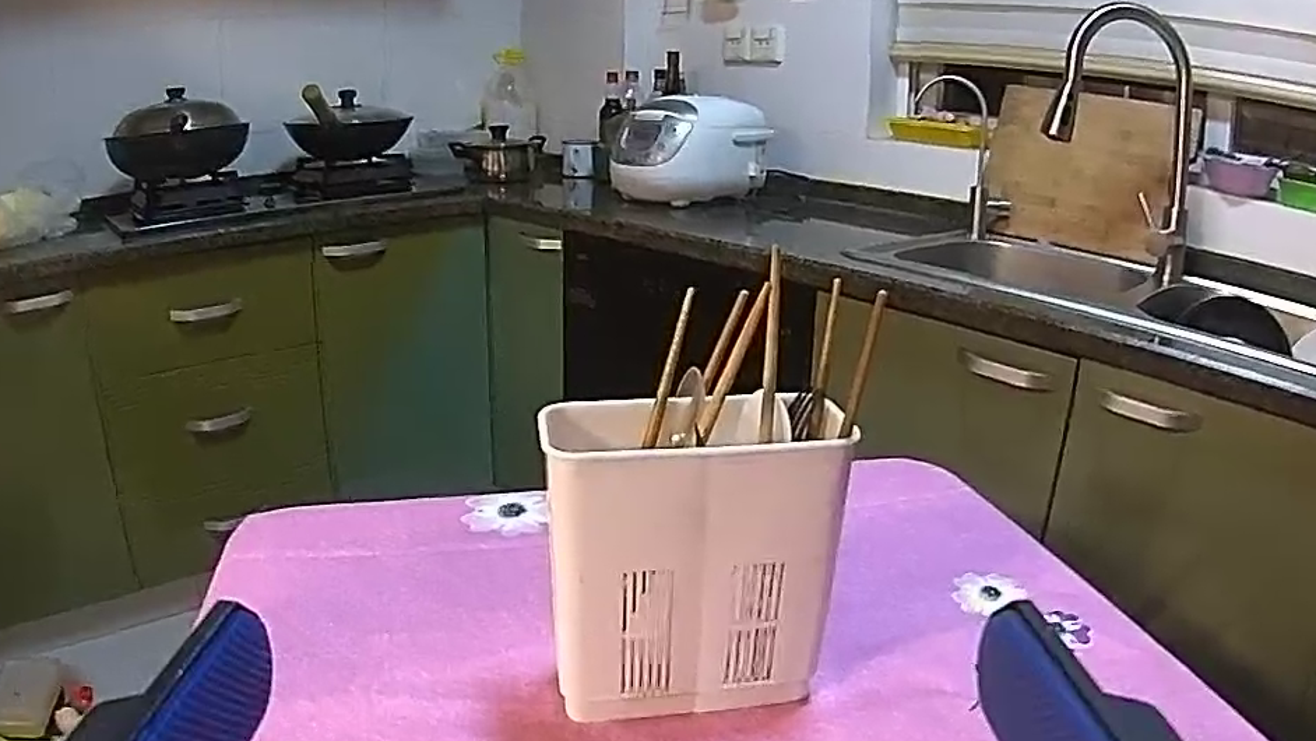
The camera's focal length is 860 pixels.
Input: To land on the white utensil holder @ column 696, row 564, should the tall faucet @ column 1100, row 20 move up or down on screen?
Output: Down
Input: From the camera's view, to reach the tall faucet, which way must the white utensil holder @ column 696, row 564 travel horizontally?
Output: Right
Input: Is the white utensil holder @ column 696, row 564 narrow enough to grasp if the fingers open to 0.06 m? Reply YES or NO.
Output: NO
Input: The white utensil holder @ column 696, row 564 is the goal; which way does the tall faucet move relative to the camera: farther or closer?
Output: Closer
